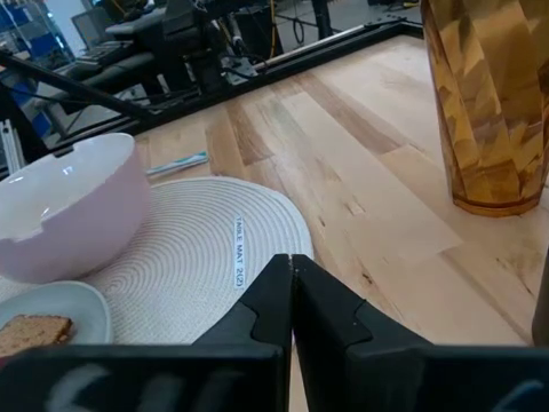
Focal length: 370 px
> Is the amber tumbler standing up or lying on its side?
The amber tumbler is standing upright.
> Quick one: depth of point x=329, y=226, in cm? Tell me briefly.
Its depth is about 32.4 centimetres.
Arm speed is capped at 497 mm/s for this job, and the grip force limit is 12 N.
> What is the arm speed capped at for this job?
497 mm/s
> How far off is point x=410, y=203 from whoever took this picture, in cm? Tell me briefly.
That's 31.9 centimetres.
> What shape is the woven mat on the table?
Round
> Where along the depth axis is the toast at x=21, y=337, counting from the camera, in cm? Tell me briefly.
Looks like 28.8 centimetres.
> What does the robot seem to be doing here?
It seems to be handling or arranging tableware and food on a table.
